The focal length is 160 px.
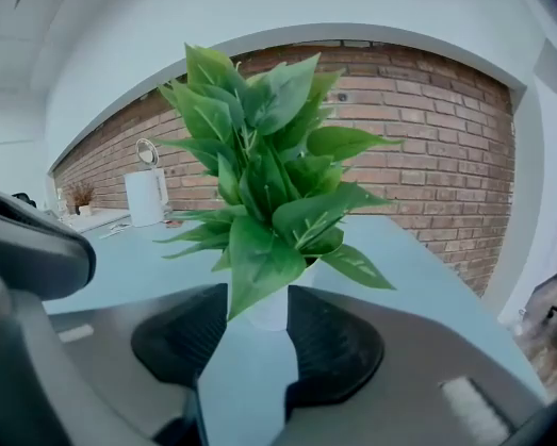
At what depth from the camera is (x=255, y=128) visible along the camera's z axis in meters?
0.12

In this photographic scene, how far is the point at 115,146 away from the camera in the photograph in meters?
0.68

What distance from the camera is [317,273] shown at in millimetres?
275

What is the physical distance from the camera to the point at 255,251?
11.4 centimetres

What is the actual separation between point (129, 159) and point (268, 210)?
111.2 centimetres

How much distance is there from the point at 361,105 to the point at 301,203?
0.60 meters

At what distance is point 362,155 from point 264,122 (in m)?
0.54

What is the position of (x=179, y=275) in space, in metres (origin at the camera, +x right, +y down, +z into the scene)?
(-0.180, 0.101, 0.260)

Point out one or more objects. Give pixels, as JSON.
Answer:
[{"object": "white pot", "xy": [271, 315]}]

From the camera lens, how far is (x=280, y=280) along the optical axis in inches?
4.63

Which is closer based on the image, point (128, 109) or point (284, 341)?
point (284, 341)

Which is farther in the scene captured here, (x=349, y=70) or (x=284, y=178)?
(x=349, y=70)

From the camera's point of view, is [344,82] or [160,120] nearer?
[344,82]

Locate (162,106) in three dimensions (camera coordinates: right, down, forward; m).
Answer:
(-0.570, -0.580, 0.560)

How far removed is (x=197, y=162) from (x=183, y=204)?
232mm

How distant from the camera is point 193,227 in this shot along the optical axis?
1.641 feet

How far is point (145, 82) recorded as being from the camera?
42.1 cm

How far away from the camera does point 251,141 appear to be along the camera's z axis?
122mm
